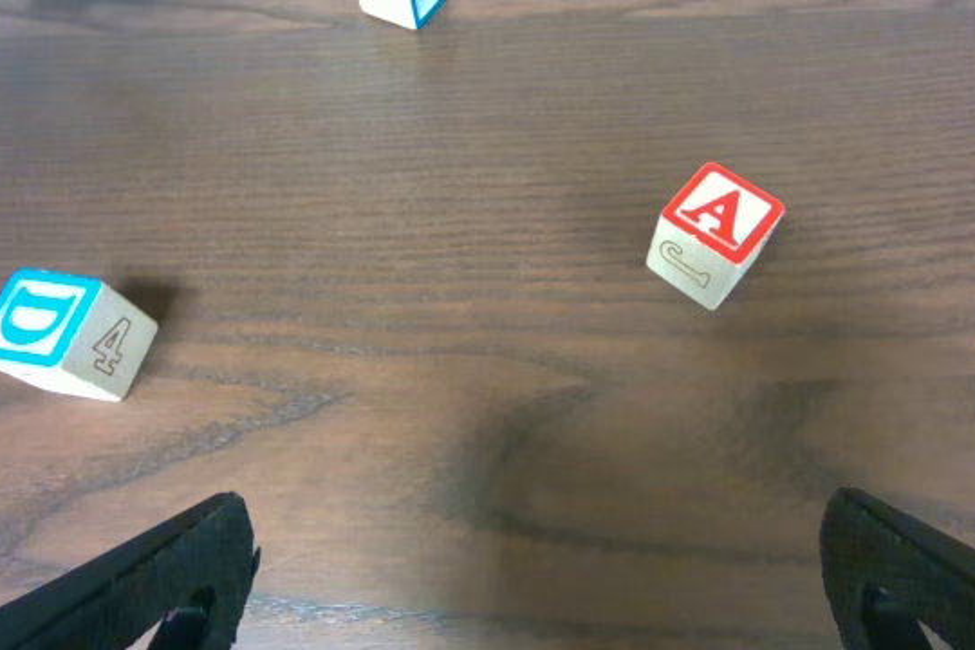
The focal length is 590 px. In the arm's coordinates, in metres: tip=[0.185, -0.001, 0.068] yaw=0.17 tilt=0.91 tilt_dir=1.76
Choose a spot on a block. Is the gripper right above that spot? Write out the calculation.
Block: pixel (65, 334)
Spot straight below the gripper: (533, 576)
Gap right in the image ≈ -0.135 m
Gap up in the image ≈ 0.062 m
Image right, in the arm's axes = (cos(yaw), sin(yaw)) = (cos(0.17), sin(0.17)) = (0.986, 0.169)
Image up, in the arm's axes = (-sin(yaw), cos(yaw)) = (-0.169, 0.986)
Move = gap right × image right + gap up × image up = -0.135 × (0.986, 0.169) + 0.062 × (-0.169, 0.986) = (-0.144, 0.038) m
Goal = tip + move = (0.185, -0.001) + (-0.144, 0.038) = (0.041, 0.037) m
Distance to move = √((-0.144)² + 0.038²) = 0.149 m
Lined up (within 0.02 m)? 0.149 ≥ 0.02, so no
